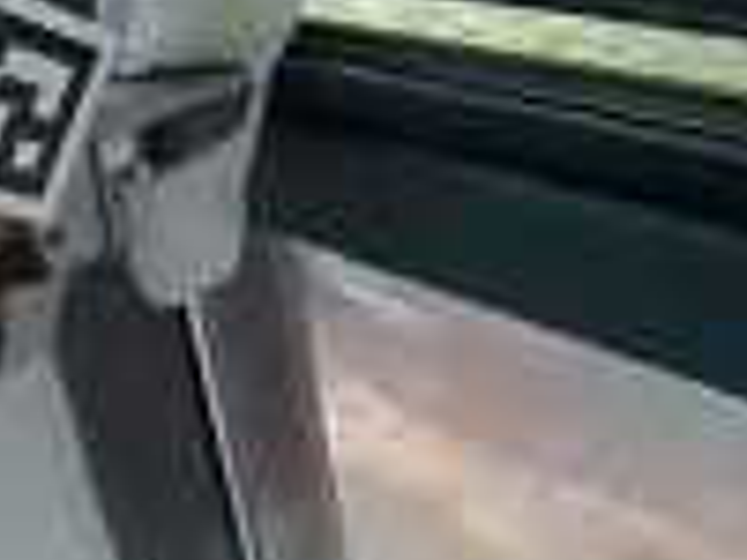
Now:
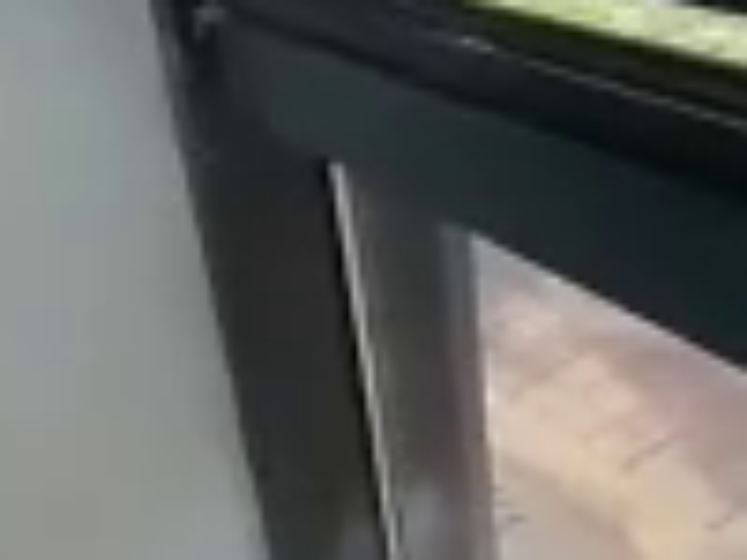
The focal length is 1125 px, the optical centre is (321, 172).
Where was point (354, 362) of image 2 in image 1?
[198, 388]
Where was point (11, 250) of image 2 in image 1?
out of view
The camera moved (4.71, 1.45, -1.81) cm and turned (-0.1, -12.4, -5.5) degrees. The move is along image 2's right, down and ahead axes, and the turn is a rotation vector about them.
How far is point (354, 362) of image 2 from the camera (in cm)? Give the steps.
In image 1: (198, 388)
Lens distortion: small
Without the rotation = (198, 388) rotated by (0.1, 12.4, 5.5) degrees = (422, 384)
Parallax in x = 422 - 354 = 68 px
Pixels from centre = 422 - 321 = 101 px
Depth = (focal length × move right - pixels from centre × move ahead) / parallax = (1125 × 4.71 - 101 × (-1.81)) / 68 = (5298.75 - (-182.81)) / 68 = 5481.56 / 68 = 80.6 cm
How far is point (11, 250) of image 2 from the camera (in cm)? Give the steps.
In image 1: out of view, so can't triangulate
Depth by eye ≈ 70.4 cm
